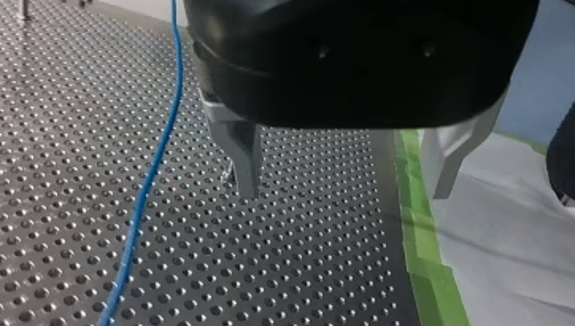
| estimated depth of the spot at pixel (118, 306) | 35.1 cm |
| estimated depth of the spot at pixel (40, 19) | 71.5 cm |
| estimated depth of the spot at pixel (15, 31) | 66.3 cm |
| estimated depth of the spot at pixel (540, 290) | 52.1 cm |
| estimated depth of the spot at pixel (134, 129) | 54.7 cm |
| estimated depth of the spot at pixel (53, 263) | 36.8 cm |
